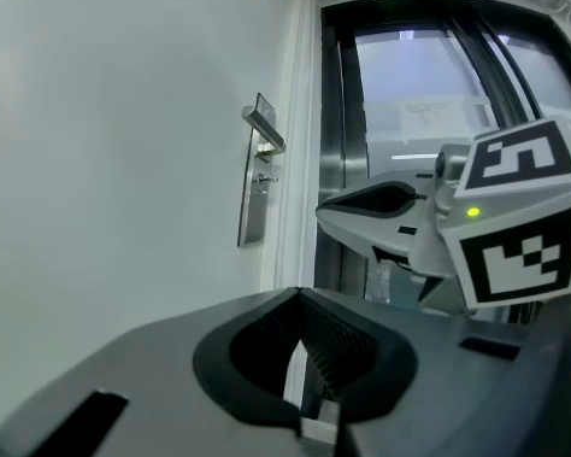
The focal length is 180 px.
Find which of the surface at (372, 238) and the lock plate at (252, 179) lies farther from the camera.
lock plate at (252, 179)
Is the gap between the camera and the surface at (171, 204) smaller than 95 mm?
nope
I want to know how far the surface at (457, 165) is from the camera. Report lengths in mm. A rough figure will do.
81
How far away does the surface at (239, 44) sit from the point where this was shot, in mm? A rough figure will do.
245
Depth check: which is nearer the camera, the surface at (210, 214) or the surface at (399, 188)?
surface at (399, 188)
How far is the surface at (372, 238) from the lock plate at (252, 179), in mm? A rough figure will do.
269
